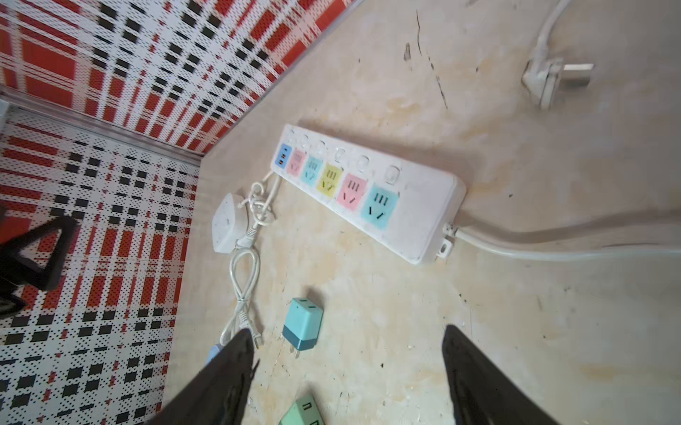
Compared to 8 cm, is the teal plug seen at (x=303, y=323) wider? no
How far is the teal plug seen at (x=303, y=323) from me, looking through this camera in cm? around 27.7 cm
